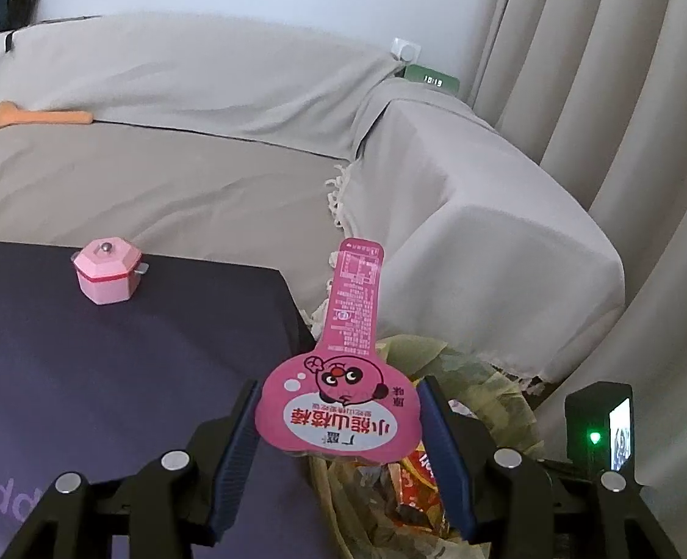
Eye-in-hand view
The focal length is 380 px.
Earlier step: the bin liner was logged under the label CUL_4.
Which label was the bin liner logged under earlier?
The bin liner was logged under the label CUL_4.
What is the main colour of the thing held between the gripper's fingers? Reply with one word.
Pink
camera to the sofa seen at <159, 178> distance pls
The camera is 56.2 cm from the sofa seen at <159, 178>.
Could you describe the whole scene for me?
A two-fingered gripper holds a packaged item above a lined bin with wrappers in it, beside a table with a dark cover. A little lidded box sits on the table. Behind them are a sofa draped in light fabric and a pale curtain.
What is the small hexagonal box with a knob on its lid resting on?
The dark tablecloth
What distance separates the sofa seen at <159, 178> from the pink lollipop-shaped wrapper seen at <342, 398>?
Just about 58.6 cm.
